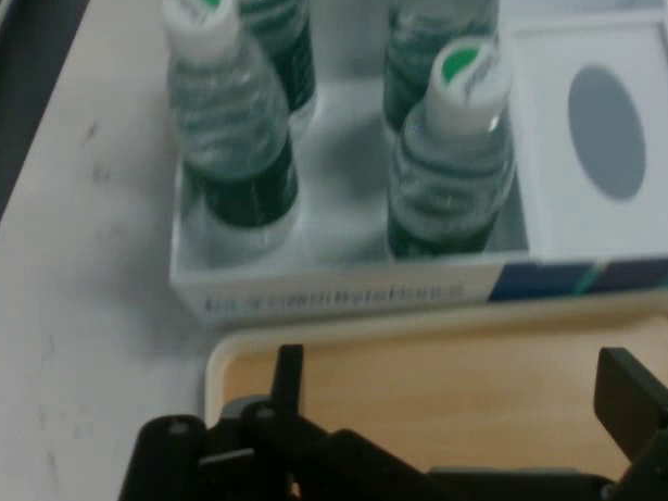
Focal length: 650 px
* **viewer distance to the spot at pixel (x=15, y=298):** 43.4 cm.
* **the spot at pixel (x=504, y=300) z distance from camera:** 40.2 cm.
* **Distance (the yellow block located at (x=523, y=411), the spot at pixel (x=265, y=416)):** Yellow block not found.
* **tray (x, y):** (x=424, y=367)
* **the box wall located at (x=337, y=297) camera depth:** 38.3 cm.
